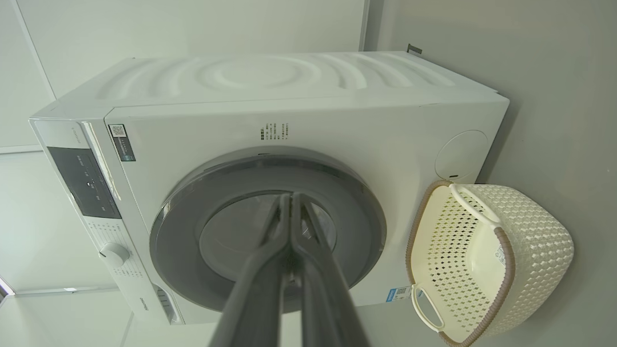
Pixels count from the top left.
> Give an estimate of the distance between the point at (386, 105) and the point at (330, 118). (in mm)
Approximately 93 millimeters
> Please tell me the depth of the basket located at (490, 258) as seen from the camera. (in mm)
Approximately 584 millimeters
